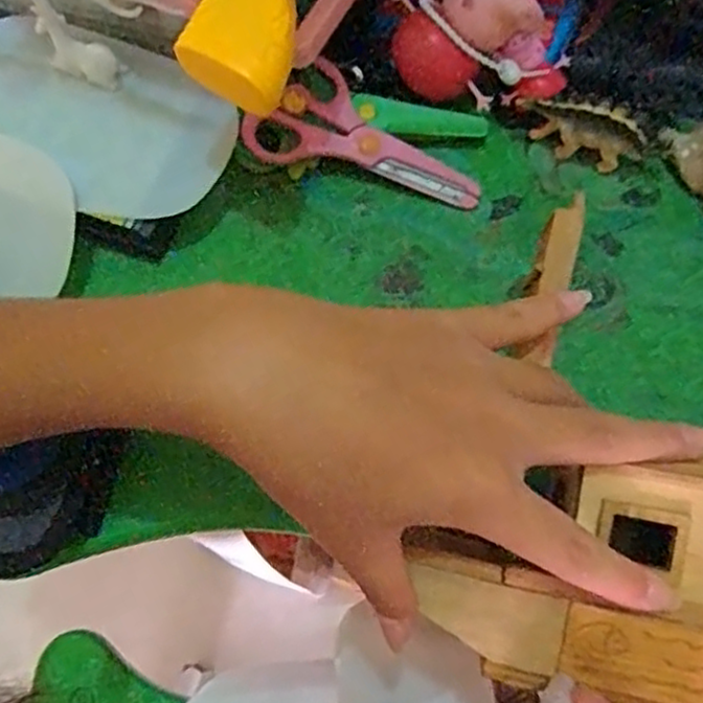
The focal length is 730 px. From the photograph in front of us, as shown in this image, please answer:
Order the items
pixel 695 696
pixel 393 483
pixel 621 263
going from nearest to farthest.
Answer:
1. pixel 393 483
2. pixel 695 696
3. pixel 621 263

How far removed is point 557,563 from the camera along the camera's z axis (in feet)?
0.73

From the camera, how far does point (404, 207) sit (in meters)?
0.38

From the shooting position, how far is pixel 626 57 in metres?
0.38

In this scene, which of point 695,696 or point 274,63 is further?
point 274,63

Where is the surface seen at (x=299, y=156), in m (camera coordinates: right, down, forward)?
(-0.026, -0.099, 0.369)

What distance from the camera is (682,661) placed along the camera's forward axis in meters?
0.24

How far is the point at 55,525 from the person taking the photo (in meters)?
0.31

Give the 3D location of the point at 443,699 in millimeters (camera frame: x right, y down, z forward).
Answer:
(44, 167, 349)

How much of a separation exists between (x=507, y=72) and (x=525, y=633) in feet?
0.85

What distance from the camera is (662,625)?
23.7 cm

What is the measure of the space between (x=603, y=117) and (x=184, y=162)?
0.669 feet

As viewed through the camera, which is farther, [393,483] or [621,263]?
[621,263]

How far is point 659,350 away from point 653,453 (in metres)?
0.12

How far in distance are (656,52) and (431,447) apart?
0.28 metres

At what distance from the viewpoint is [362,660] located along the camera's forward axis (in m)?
0.42

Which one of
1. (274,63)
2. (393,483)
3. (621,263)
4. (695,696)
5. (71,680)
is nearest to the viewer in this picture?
(393,483)

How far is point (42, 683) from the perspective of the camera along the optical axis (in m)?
0.52

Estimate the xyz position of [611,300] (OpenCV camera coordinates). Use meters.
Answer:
(0.125, -0.024, 0.354)

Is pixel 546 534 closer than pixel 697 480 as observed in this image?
Yes

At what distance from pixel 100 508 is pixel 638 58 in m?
0.34

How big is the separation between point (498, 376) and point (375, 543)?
0.06 metres

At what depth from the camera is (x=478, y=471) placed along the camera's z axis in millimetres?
211
